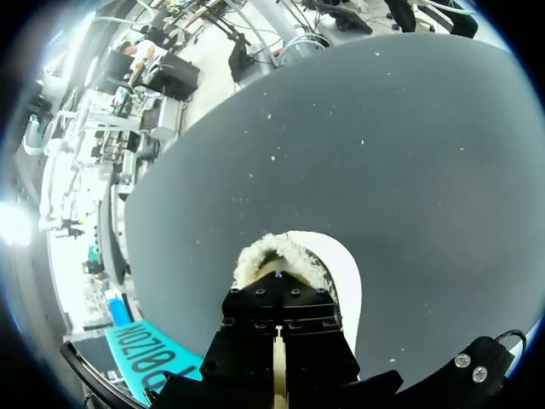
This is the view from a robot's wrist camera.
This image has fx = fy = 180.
Operator: Of the surface at (x=180, y=221) and the shoe at (x=270, y=253), which lies nearer to the camera?
[1] the surface at (x=180, y=221)
[2] the shoe at (x=270, y=253)
Robot: [2]
Operator: Which of the surface at (x=357, y=185) and the surface at (x=294, y=61) is at the front, depth-wise?
[1] the surface at (x=357, y=185)
[2] the surface at (x=294, y=61)
Robot: [1]
Operator: Which sits in front relative to the camera, the surface at (x=341, y=183) or the surface at (x=171, y=250)?
[1] the surface at (x=171, y=250)
[2] the surface at (x=341, y=183)
Robot: [2]
Operator: The surface at (x=390, y=116) is how far from the camera?
[1] 0.047 metres
[2] 0.101 metres
[3] 0.032 metres
[4] 0.069 metres
Robot: [2]
Operator: What's the camera's distance to the surface at (x=298, y=164)?
[1] 0.074 metres
[2] 0.040 metres
[3] 0.137 metres
Robot: [3]
